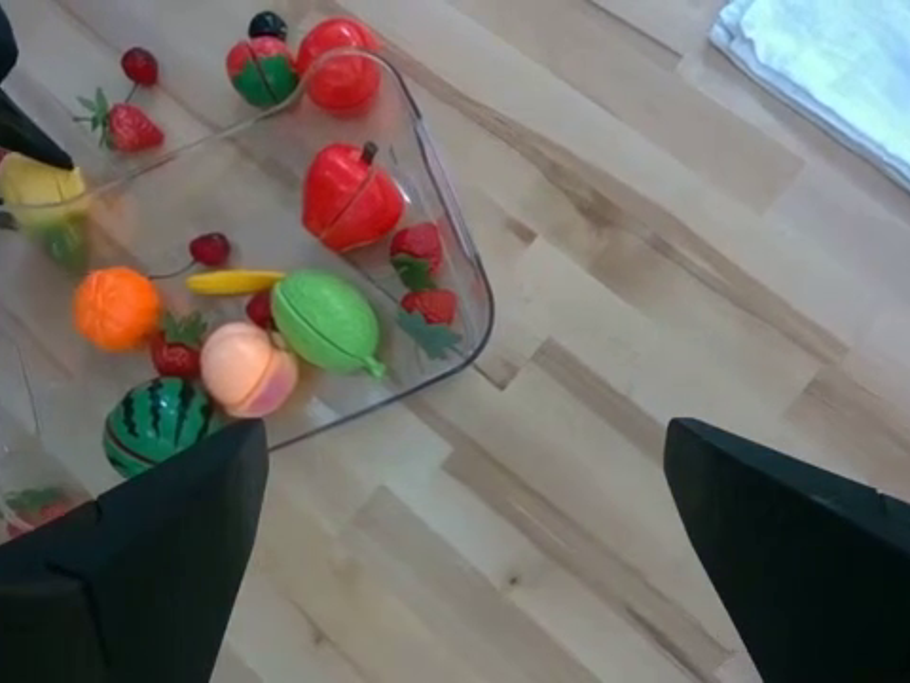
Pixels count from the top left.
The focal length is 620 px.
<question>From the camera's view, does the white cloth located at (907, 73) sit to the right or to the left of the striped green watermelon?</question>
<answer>right</answer>
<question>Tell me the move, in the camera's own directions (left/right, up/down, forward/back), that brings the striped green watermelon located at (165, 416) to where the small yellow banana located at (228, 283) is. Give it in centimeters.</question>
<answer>2.1 centimetres right, 7.6 centimetres up, 4.1 centimetres forward</answer>
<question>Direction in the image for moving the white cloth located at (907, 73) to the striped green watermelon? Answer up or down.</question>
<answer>down</answer>
